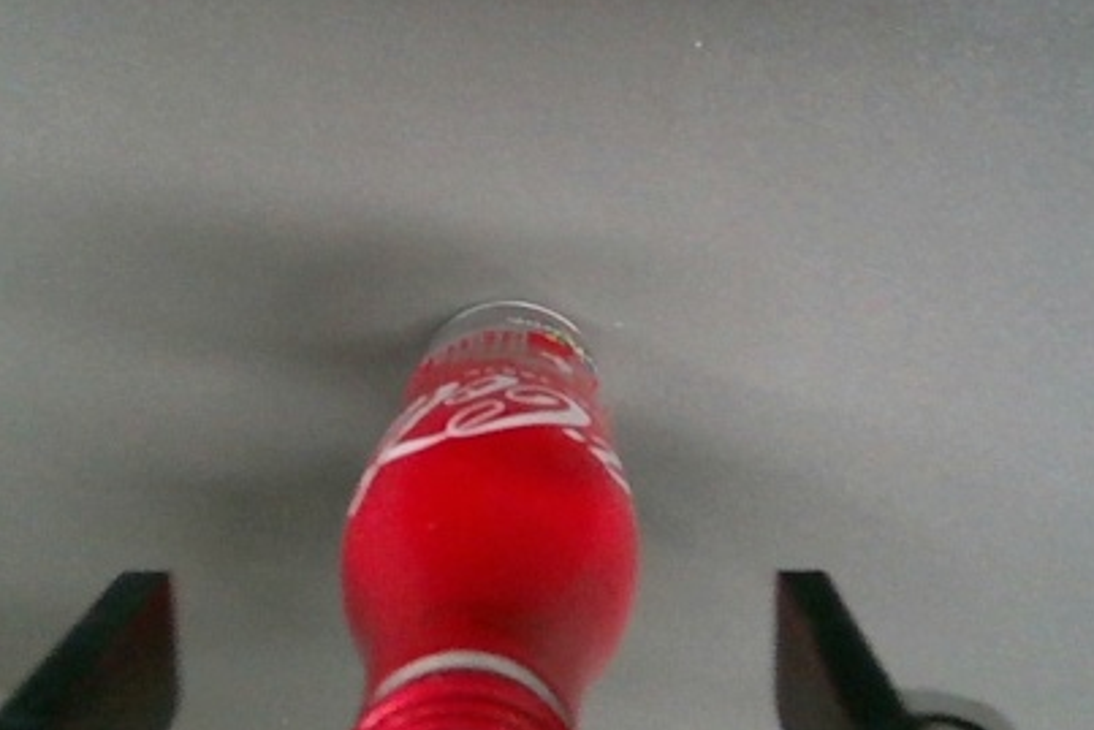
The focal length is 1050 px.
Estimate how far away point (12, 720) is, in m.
0.107
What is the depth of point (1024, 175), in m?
0.278
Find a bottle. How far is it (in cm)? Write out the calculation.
Pixel: (489, 546)
Edge pixels: (346, 588), (630, 606)
Apparent size = √((630 - 346)² + (606 - 588)²) = 285 px
Actual size ≈ 4.1 cm
Depth = focal length × actual size / apparent size = 1050 × 4.1 / 285 = 15.1 cm
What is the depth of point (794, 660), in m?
0.126
